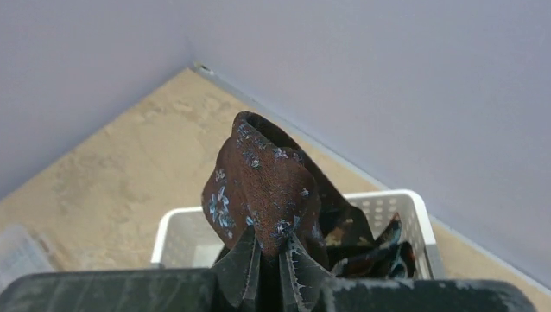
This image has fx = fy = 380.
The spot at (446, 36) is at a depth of thirty-one centimetres.
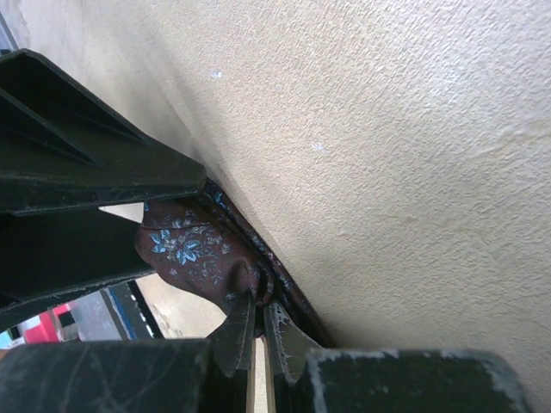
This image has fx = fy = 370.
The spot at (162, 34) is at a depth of sixteen centimetres.
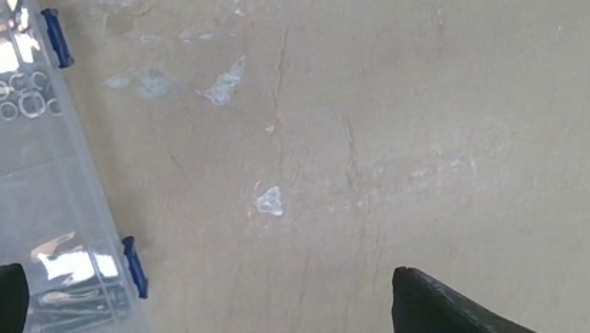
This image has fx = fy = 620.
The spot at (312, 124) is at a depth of thirty-four centimetres.
